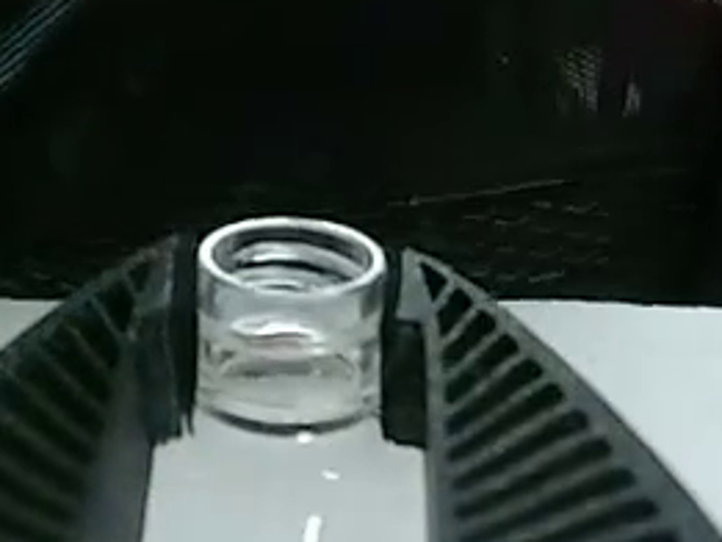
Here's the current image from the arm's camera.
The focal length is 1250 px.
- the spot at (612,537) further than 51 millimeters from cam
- Yes
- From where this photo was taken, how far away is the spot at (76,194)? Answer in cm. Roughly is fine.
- 66 centimeters
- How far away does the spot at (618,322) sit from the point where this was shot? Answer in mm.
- 440 millimeters
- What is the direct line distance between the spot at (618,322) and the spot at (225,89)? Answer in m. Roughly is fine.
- 0.25 meters
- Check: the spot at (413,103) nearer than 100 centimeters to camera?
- Yes
